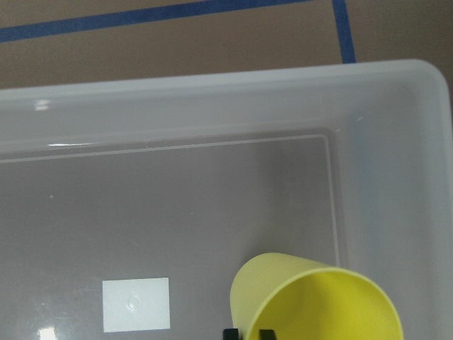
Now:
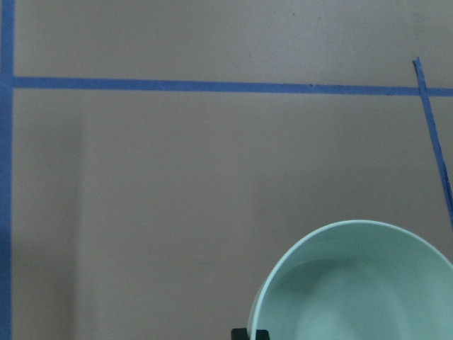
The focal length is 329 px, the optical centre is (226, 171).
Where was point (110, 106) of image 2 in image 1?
out of view
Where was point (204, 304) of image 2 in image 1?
out of view
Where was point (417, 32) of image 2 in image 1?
out of view
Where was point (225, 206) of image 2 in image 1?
out of view
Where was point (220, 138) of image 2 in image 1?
out of view
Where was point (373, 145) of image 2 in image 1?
out of view
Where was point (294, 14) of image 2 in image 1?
out of view
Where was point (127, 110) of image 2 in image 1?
out of view
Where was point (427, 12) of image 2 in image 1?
out of view
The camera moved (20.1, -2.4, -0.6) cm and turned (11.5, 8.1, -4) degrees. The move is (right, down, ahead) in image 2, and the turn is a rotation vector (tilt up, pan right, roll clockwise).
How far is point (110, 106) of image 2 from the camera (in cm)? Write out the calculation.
Same point in image 1: out of view, so can't triangulate
Estimated depth: about 28.6 cm
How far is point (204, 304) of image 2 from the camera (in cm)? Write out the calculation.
Same point in image 1: out of view, so can't triangulate
Estimated depth: about 26.7 cm
